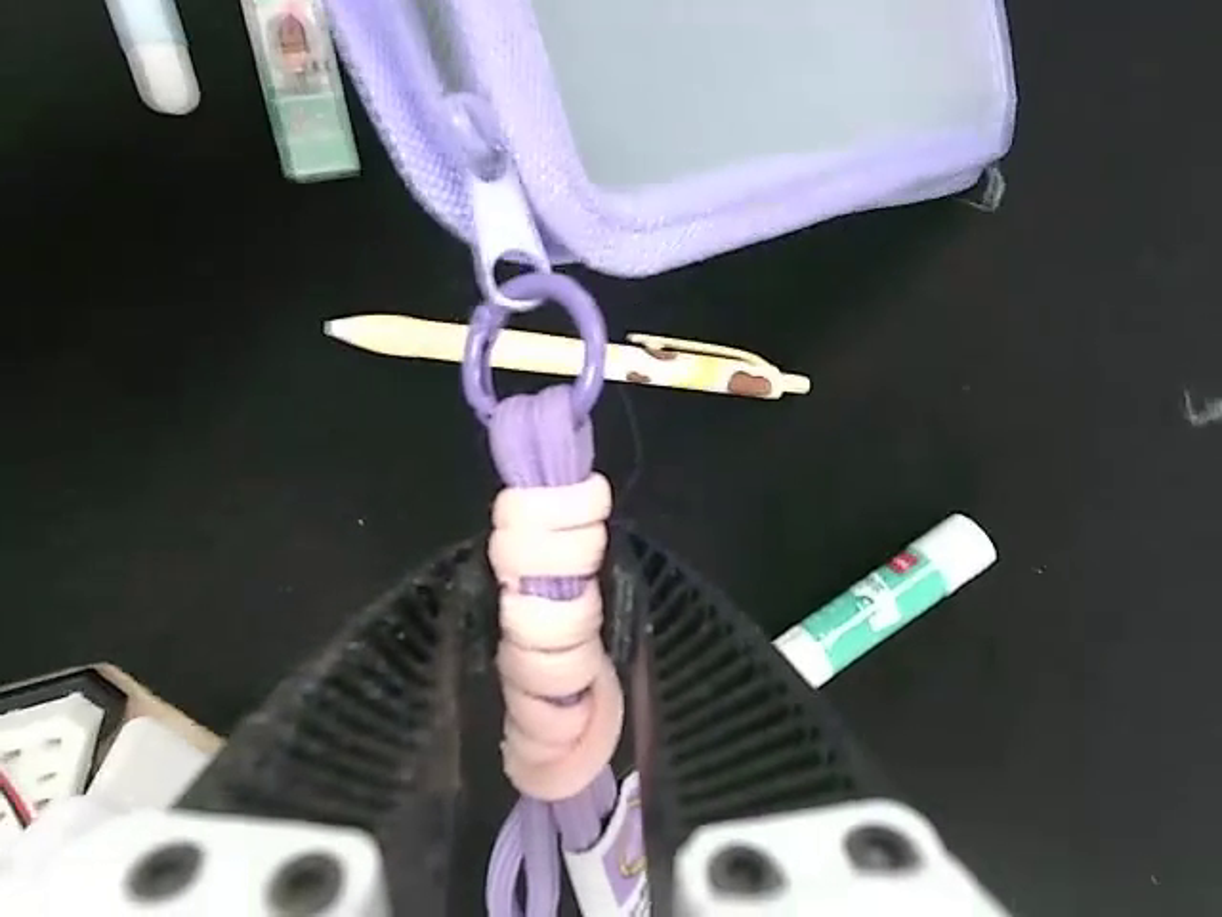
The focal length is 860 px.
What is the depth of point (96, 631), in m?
0.239
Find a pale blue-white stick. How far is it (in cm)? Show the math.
Position in the image: (155, 46)
Edge pixels: (128, 63), (188, 44)
Span in pixels = √((188 - 128)² + (63 - 44)²) = 63 px
Real span ≈ 1.5 cm
Depth = focal length · real span / span in pixels = 860 · 1.5 / 63 = 20.5 cm
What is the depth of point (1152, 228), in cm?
31.6
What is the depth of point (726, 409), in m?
0.281
